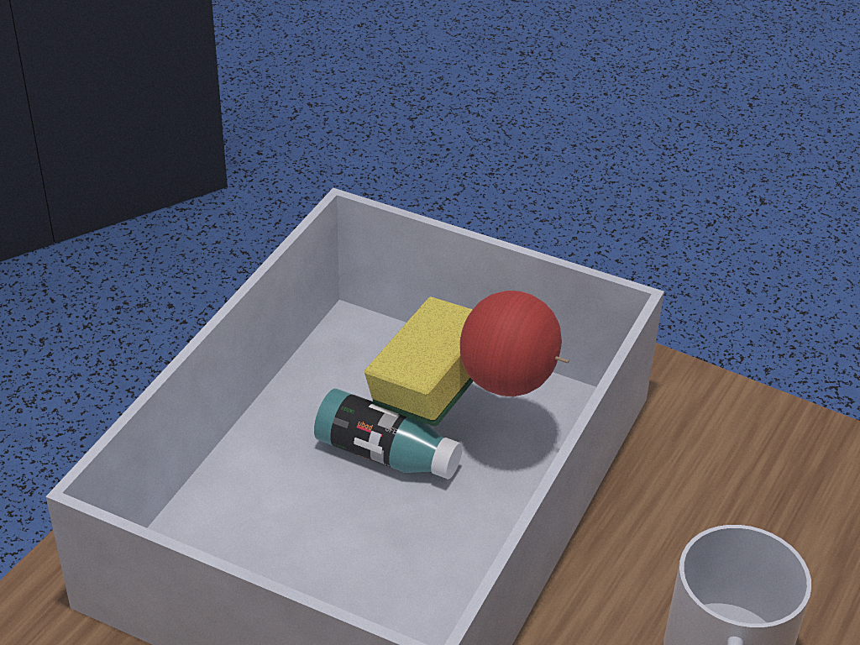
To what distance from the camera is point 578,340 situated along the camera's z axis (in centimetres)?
123.4

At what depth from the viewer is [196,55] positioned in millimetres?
2552

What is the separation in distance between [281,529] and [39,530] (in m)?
1.101

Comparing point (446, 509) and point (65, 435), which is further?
point (65, 435)

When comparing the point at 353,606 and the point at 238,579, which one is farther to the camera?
the point at 353,606

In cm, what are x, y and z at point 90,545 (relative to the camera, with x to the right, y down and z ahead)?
(-23.2, 15.2, 100.6)

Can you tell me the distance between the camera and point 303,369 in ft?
4.149

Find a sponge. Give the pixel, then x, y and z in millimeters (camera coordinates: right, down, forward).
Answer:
(422, 364), at (-6, 33, 1141)

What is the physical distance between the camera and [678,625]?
1012mm

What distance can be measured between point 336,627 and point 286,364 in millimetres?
379

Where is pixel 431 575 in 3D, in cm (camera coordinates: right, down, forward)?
(0.1, 18.9, 109.8)

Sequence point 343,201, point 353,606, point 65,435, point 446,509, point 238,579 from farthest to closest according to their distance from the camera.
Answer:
point 65,435 > point 343,201 > point 446,509 > point 353,606 > point 238,579

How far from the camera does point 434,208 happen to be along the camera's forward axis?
2.729 m

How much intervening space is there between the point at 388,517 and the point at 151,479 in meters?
0.183

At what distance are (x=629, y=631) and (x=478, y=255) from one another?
0.338 meters

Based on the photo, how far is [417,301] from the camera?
129.2cm

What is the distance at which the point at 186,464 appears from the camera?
115.6cm

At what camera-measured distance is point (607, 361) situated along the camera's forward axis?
1.233m
